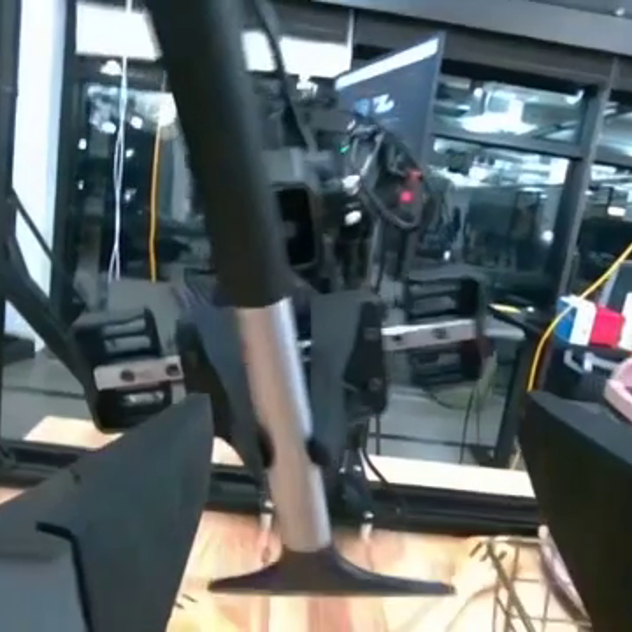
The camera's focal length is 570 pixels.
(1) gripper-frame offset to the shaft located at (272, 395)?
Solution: Left 2.5 centimeters; down 2.5 centimeters; forward 5.2 centimeters
